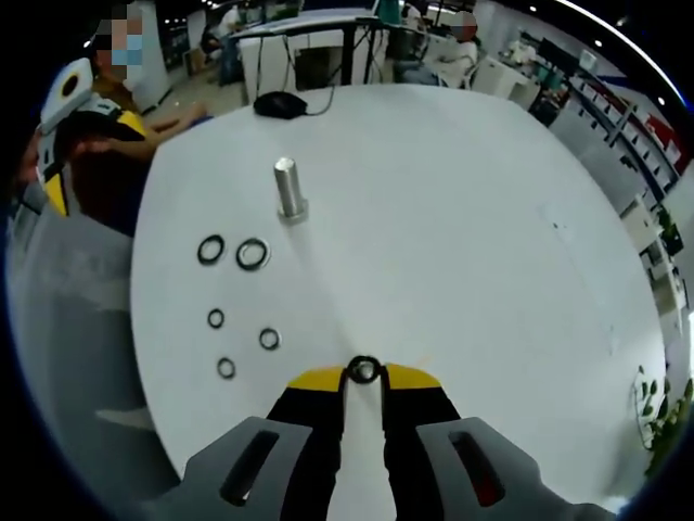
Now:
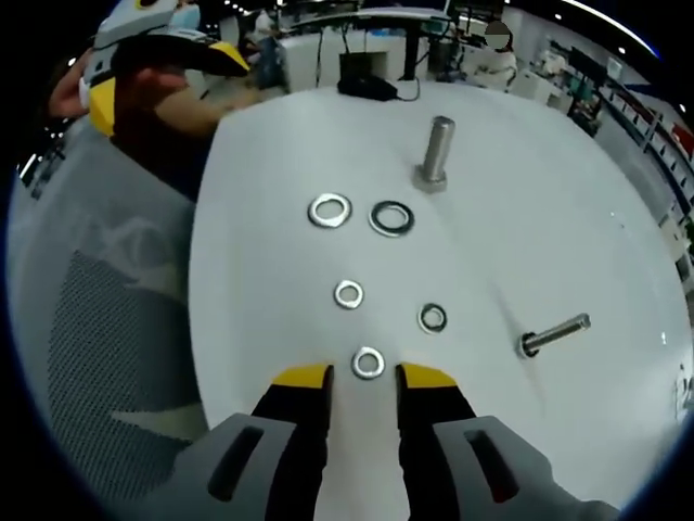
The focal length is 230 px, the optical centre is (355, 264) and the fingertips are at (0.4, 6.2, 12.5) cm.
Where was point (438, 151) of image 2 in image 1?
[286, 190]
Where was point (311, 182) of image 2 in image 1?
[205, 220]
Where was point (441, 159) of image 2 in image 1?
[290, 197]
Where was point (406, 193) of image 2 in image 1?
[269, 228]
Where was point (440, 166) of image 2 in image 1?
[290, 203]
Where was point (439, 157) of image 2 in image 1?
[288, 196]
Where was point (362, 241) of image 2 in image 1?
[231, 276]
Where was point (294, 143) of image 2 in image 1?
[199, 181]
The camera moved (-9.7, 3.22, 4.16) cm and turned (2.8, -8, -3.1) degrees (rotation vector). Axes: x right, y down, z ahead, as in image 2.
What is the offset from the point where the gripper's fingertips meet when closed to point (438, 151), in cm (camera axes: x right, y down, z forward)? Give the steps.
In image 1: (286, 190)
Lens distortion: too large to triangulate
Depth ≈ 15.9 cm
Right of the camera ≈ 6.6 cm
Down from the camera ≈ -9.0 cm
From the fingertips = (right, down, depth) − fingertips = (6.6, -9.0, 15.9) − (0.4, 6.2, 12.5) = (6.2, -15.2, 3.4) cm
Is that point where the fingertips would close? no
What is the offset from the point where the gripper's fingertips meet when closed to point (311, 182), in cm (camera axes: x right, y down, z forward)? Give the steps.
In image 1: (205, 220)
Lens distortion: too large to triangulate
Depth ≈ 20.1 cm
Right of the camera ≈ -4.0 cm
Down from the camera ≈ -7.6 cm
From the fingertips = (right, down, depth) − fingertips = (-4.0, -7.6, 20.1) − (0.4, 6.2, 12.5) = (-4.4, -13.8, 7.6) cm
Is that point where the fingertips would close? no
